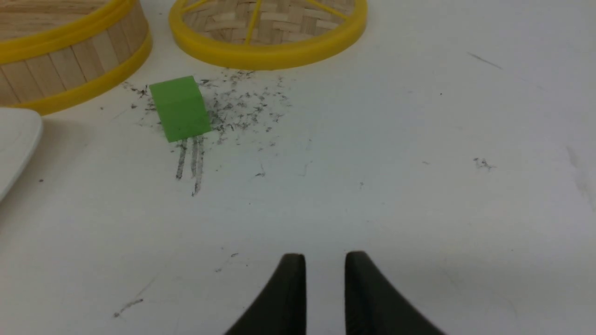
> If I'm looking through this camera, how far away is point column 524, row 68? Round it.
0.40 m.
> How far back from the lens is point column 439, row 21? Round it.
0.47 m.
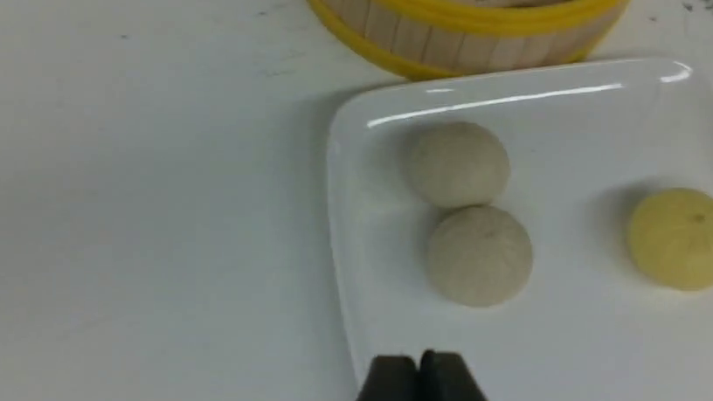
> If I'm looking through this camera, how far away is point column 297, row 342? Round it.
0.38 m.
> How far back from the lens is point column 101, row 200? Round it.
0.41 m.
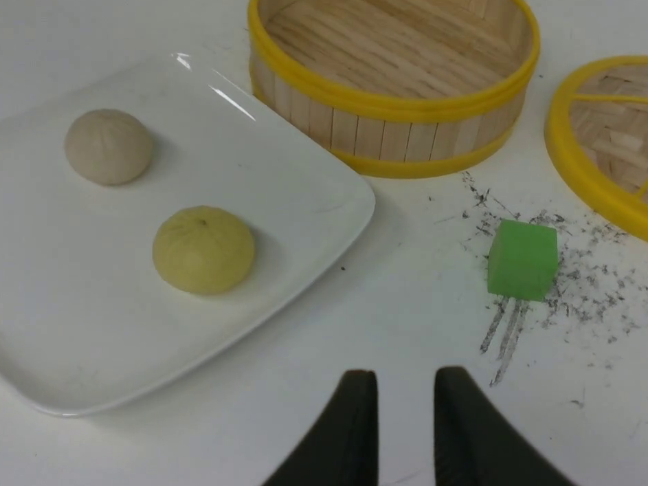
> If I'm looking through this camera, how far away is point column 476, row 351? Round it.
0.36 m.
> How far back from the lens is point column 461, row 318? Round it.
0.37 m.
